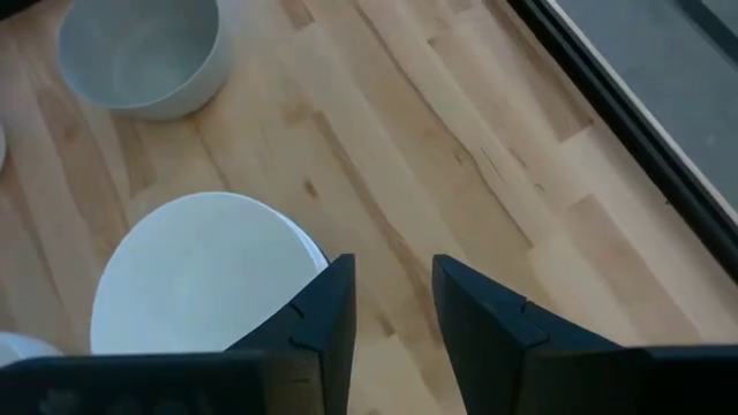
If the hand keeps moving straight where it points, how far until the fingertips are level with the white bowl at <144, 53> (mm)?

347 millimeters.

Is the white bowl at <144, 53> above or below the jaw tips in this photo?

Above.

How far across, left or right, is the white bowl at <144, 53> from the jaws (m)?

0.257 meters to the left.

